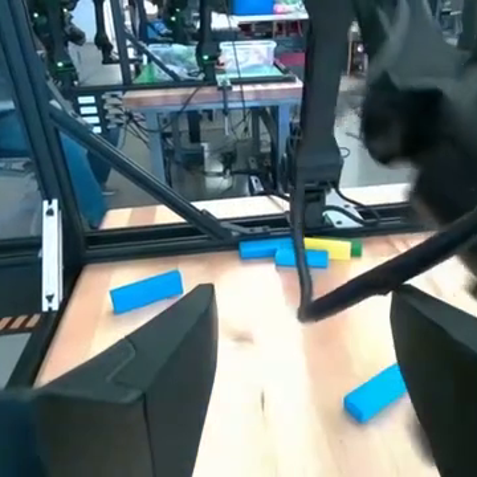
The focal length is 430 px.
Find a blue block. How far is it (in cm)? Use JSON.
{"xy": [160, 286], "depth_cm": 55.3}
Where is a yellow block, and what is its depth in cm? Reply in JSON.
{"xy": [337, 247], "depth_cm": 62.7}
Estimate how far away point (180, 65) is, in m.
1.976
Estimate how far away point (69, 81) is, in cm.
182.3
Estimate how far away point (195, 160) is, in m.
3.087
